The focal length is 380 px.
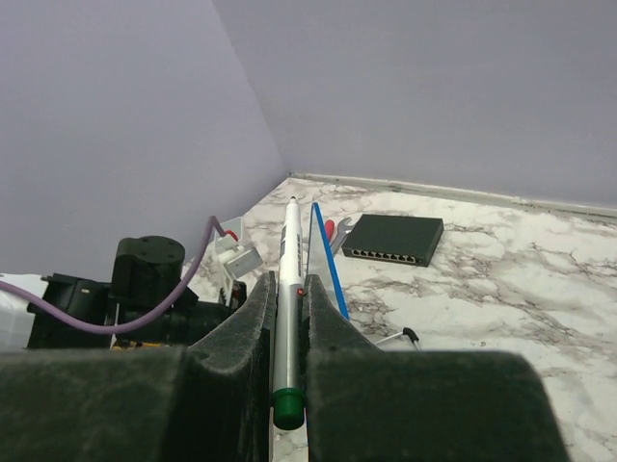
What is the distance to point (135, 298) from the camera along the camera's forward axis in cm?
40.1

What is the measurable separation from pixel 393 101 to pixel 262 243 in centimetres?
40.0

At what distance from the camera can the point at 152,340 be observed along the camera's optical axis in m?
0.424

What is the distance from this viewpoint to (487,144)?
664 mm

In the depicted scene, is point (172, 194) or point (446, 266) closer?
point (446, 266)

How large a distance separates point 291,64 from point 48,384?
0.882m

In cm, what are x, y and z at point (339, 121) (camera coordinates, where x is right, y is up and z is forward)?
(6.4, 25.3, 85.1)

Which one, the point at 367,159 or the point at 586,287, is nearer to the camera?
the point at 586,287

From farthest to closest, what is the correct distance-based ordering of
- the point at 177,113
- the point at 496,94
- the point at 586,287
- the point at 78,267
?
the point at 177,113 → the point at 78,267 → the point at 496,94 → the point at 586,287

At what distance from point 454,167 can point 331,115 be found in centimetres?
29.7

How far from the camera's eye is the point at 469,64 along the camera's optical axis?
590 millimetres

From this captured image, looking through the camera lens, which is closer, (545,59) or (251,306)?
(251,306)

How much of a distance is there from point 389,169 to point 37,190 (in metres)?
0.699

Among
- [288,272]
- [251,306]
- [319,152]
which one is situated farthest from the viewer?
[319,152]

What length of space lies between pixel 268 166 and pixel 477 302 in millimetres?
689

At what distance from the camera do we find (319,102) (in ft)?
2.783

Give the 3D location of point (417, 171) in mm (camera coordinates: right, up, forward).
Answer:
(227, 133, 805)

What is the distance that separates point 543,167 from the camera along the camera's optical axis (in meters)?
0.629

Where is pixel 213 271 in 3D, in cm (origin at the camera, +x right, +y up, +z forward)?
(-21.0, -8.2, 81.2)

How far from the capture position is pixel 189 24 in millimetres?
817

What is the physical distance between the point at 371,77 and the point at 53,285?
619 millimetres

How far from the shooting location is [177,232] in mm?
892

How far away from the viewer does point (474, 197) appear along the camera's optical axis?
2.383ft
